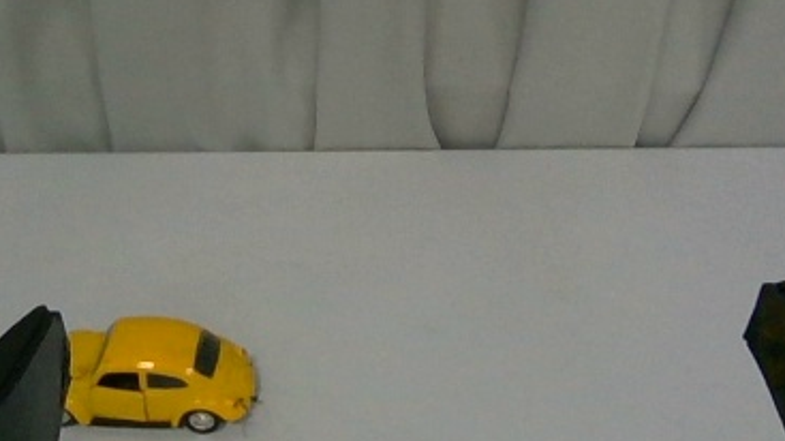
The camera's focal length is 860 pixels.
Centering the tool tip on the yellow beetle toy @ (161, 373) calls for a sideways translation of 73 mm left.
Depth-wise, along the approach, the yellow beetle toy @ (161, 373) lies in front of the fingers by 198 mm.
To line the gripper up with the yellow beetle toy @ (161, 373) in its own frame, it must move 220 mm down.
